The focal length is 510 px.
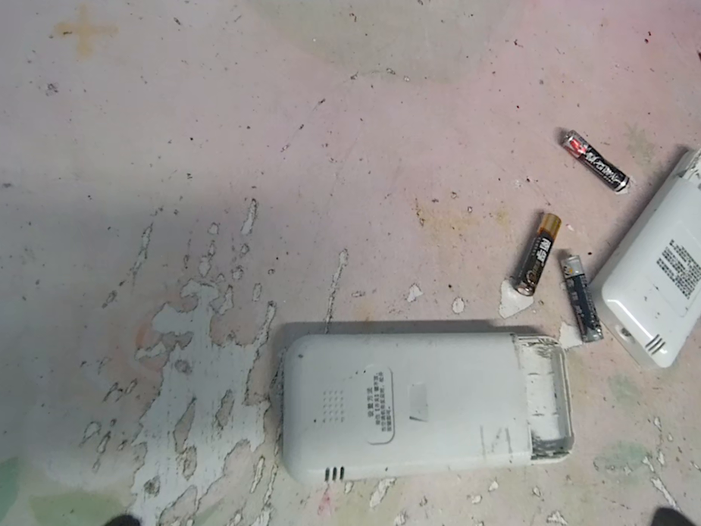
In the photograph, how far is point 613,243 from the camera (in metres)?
0.28

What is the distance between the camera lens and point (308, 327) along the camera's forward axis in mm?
230

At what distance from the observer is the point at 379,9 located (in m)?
0.27

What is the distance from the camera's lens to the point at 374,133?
0.26 meters

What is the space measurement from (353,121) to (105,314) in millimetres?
137

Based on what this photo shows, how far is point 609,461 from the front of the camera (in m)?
0.25

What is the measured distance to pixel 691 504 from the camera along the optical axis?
0.834 ft

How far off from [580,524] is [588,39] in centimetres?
26.0

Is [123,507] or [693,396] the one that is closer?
[123,507]

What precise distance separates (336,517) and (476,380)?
7.8cm

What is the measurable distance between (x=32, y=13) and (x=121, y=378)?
154 mm

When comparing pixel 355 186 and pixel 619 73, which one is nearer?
pixel 355 186

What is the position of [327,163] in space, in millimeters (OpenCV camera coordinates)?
(-11, -45, 248)

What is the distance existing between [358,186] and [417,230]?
3.6 cm

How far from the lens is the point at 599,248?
10.80 inches

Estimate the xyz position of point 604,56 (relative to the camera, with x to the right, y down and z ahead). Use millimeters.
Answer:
(162, -122, 307)

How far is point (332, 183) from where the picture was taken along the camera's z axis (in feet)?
0.81

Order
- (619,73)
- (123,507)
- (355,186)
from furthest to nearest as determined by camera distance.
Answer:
1. (619,73)
2. (355,186)
3. (123,507)

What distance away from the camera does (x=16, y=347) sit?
0.667 feet

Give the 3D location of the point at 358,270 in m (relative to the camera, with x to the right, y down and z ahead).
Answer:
(0.004, 0.003, 0.240)

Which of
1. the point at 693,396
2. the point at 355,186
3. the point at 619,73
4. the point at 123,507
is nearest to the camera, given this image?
the point at 123,507

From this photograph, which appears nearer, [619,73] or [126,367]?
[126,367]

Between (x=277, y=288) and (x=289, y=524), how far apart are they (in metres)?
0.09
